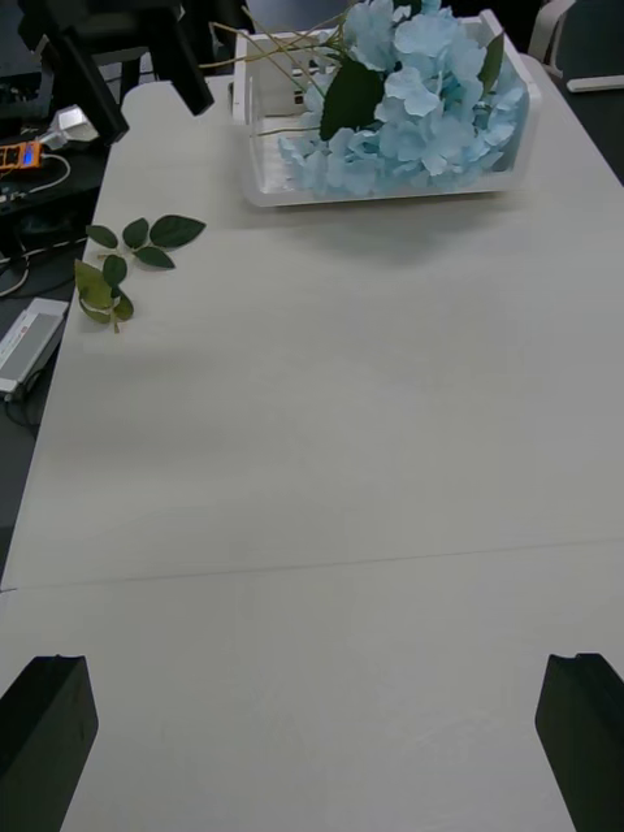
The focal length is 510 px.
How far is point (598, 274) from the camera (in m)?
0.602
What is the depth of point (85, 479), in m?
0.487
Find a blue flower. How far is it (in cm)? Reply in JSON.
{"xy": [408, 85], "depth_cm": 55.3}
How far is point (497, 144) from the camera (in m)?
0.615
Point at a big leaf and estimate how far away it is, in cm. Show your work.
Pixel: (172, 229)
Edges: (150, 231), (200, 231)
Size in the image = 200 - 150 = 50 px
Physical size: about 6.7 cm
Distance from the camera = focal length * physical size / size in the image = 510 * 6.7 / 50 = 68.3 cm
